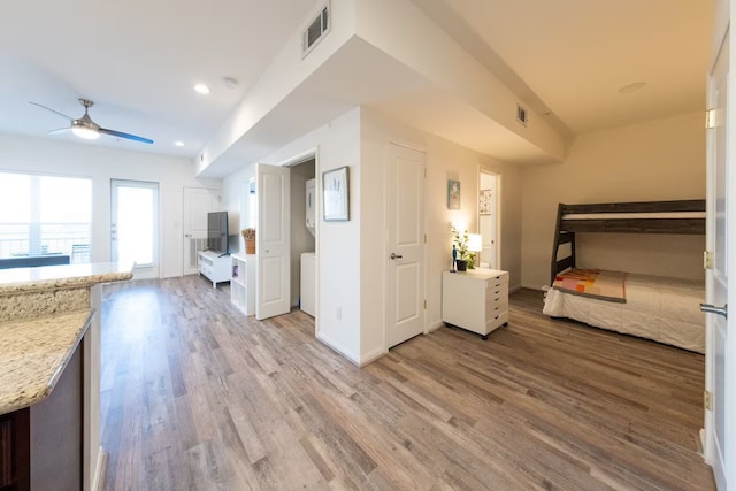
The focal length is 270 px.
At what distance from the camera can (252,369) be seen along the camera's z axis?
2312mm

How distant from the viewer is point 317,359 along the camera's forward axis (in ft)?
8.13

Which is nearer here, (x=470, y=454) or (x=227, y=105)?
(x=470, y=454)

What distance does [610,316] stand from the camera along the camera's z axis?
303cm

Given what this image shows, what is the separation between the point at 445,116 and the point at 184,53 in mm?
2377

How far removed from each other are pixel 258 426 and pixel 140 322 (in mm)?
2737

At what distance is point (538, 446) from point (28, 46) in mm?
4756

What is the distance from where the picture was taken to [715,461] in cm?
131

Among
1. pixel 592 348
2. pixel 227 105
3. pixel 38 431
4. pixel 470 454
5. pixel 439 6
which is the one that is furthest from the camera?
pixel 227 105

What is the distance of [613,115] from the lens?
3.62m

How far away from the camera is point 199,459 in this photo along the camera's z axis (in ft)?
4.75

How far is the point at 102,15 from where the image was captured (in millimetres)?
1914

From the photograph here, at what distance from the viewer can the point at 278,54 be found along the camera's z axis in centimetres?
229

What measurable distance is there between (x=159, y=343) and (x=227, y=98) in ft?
9.14

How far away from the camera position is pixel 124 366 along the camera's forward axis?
2.35 metres

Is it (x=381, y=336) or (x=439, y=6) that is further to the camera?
(x=381, y=336)

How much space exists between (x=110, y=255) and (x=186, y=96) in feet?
14.0

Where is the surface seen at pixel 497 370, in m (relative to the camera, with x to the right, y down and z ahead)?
(1.09, 1.06, 2.28)

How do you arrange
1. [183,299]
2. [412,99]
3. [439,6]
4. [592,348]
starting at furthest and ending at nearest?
[183,299] → [592,348] → [412,99] → [439,6]

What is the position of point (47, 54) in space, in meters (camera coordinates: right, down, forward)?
(-2.79, -1.66, 2.35)

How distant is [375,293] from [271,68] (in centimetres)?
225

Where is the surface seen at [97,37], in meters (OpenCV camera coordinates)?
(-2.14, -1.64, 2.13)

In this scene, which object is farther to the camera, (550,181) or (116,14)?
(550,181)
